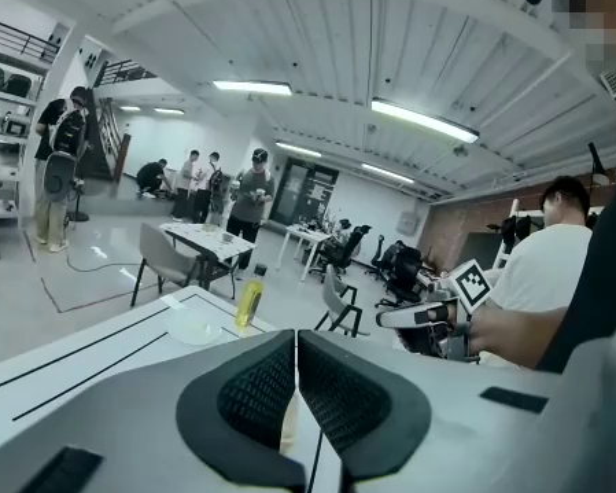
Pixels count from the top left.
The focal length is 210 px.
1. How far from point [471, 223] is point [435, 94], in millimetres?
Roughly 2815 mm.
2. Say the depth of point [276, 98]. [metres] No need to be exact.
About 3.34 m.
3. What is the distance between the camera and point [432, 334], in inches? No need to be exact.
Roughly 12 in from the viewpoint.
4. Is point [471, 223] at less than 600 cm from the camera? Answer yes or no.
Yes
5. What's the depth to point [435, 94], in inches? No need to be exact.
Somewhere near 77 in.
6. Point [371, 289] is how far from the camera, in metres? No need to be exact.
Maybe 4.63 m.
